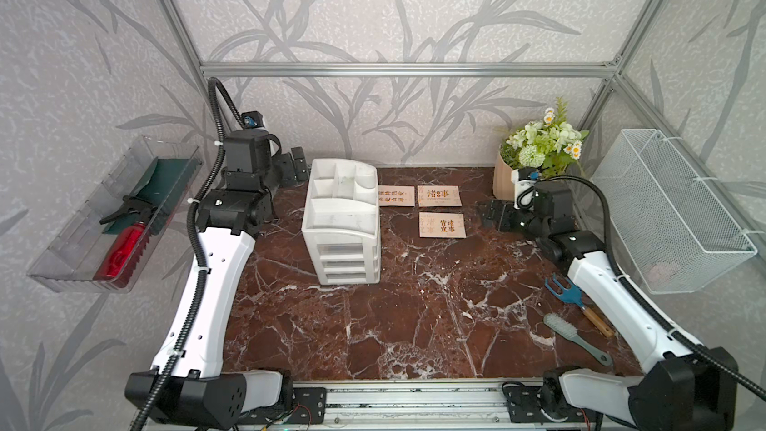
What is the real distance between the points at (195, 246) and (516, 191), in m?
0.61
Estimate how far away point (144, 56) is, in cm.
77.7
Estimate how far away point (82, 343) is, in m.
0.62
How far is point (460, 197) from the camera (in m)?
1.14
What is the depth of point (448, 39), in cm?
92.3
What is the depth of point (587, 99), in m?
1.06
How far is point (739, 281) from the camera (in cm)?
65.4
